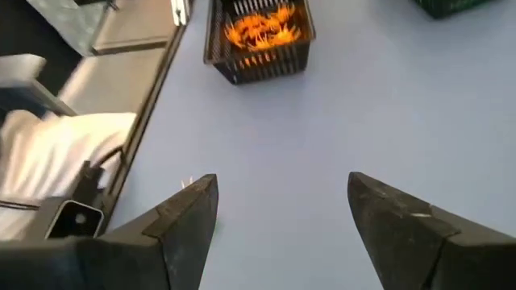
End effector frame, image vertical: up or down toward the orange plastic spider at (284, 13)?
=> up
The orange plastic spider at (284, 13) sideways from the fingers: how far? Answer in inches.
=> 0.9 right
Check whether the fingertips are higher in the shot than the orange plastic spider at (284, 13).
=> no
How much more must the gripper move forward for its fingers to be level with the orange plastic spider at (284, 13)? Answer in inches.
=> 10.9
